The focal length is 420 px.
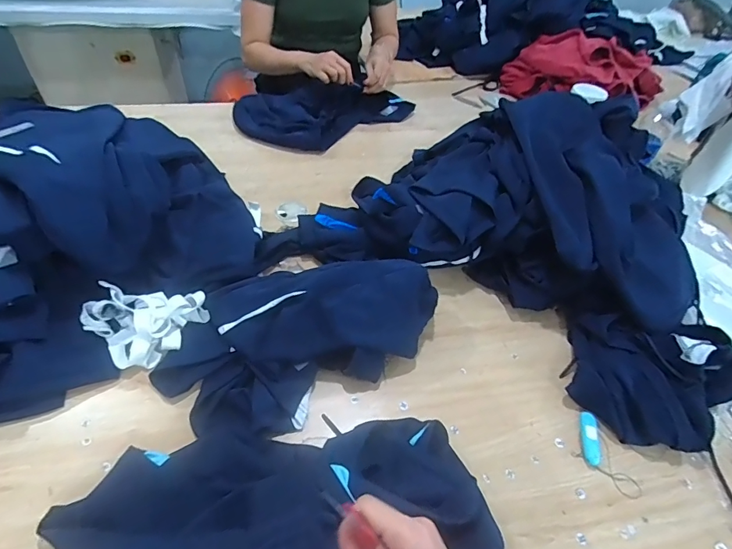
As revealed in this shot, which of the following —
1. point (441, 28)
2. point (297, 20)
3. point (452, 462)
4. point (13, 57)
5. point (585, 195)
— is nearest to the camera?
point (452, 462)

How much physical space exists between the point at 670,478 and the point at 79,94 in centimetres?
228.2

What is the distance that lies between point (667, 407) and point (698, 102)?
64.0 cm

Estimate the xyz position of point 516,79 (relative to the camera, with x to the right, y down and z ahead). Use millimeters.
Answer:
(463, -600, 1296)

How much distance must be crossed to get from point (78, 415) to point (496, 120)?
78.2 cm

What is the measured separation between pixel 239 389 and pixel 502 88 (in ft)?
4.072

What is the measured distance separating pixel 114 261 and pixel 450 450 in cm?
50.2

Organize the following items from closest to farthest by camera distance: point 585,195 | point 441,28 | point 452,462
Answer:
point 452,462, point 585,195, point 441,28

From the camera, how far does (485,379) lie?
1.935ft

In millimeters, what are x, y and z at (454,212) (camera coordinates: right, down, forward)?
(137, -96, 652)

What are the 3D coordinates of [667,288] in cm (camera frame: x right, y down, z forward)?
(44.2, 2.0, 61.5)

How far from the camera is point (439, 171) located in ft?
2.467

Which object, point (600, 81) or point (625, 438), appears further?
point (600, 81)

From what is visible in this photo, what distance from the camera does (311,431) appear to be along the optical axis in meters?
0.528

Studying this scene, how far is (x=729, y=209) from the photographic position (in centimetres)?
96.4

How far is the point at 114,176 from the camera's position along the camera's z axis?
21.49 inches

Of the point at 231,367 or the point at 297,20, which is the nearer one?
the point at 231,367

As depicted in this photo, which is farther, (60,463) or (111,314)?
(111,314)

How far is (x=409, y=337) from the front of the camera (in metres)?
0.584

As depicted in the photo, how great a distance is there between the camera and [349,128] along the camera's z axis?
1036 mm

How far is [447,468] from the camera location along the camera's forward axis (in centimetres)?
46.9

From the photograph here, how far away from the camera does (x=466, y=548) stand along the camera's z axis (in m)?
0.407

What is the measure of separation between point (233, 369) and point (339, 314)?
0.534ft
